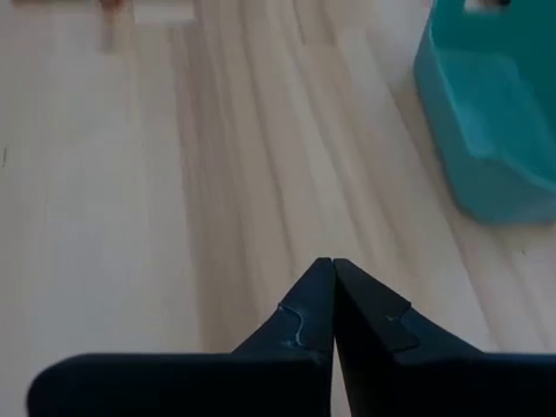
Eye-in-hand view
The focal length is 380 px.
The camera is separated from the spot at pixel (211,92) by 23.9 centimeters.
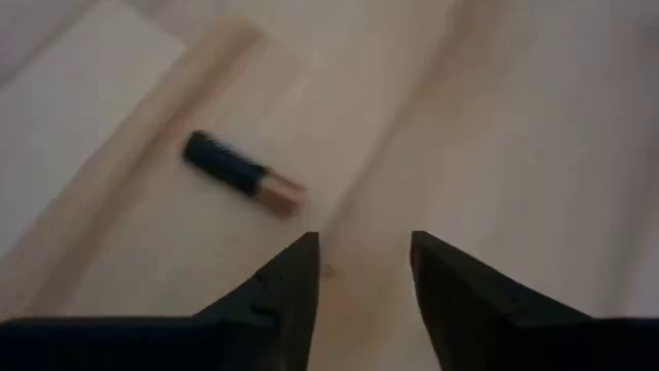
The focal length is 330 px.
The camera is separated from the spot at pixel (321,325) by 13.3 centimeters.
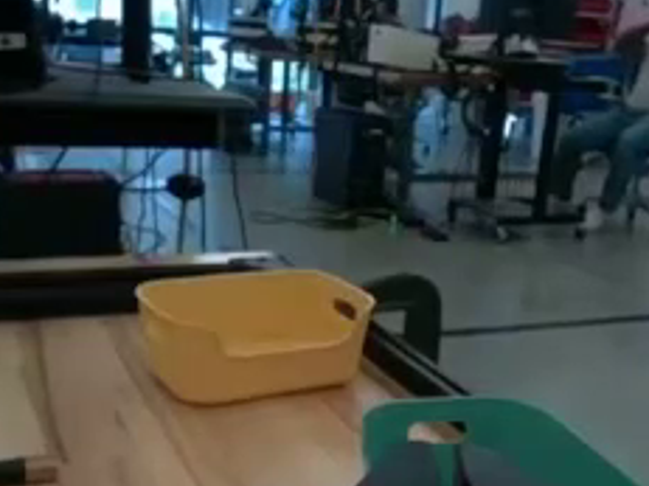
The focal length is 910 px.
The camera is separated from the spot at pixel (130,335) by 71.9 centimeters.
